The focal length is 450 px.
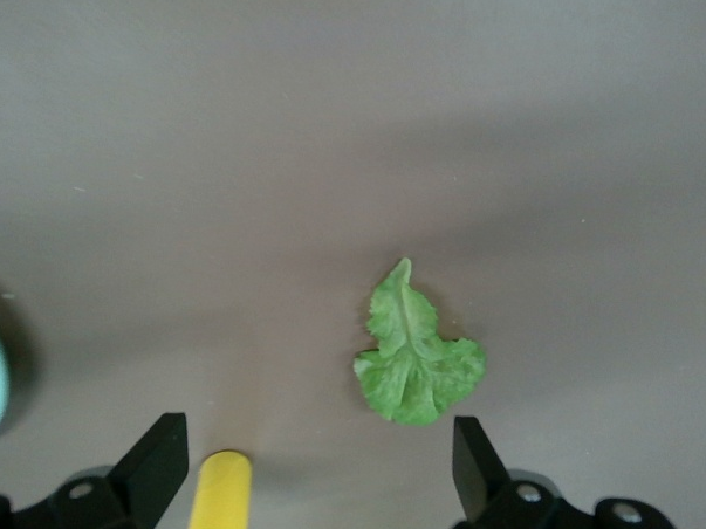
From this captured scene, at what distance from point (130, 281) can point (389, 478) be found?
1.070ft

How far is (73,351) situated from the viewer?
375 mm

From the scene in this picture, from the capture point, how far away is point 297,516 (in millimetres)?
480

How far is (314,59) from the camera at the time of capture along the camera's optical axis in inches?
12.71

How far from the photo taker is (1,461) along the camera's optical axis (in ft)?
1.322

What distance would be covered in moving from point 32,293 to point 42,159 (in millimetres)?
107

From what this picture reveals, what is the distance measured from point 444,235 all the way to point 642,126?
0.626 feet

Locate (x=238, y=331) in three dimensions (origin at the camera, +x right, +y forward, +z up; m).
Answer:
(-0.099, 0.392, -0.058)

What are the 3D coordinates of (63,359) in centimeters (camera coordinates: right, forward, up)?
(-24.2, 37.7, -8.0)

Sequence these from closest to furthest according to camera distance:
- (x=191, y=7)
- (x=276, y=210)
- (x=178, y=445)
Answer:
1. (x=178, y=445)
2. (x=191, y=7)
3. (x=276, y=210)

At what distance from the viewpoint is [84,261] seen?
35.0cm

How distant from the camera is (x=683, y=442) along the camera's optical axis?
0.530 metres

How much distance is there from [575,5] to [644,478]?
0.531 metres

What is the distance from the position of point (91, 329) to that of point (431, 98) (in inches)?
12.99

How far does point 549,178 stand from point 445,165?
9.5 cm

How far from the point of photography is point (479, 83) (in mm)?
346

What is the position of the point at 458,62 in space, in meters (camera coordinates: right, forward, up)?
(0.079, 0.338, 0.152)

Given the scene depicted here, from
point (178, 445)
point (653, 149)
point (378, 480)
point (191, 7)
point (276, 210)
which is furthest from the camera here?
point (378, 480)

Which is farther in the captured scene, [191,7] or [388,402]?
[388,402]

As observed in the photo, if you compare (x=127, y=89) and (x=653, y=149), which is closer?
(x=127, y=89)

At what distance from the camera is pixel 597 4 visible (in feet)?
1.110

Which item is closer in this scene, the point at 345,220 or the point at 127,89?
the point at 127,89

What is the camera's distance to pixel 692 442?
53.3 cm
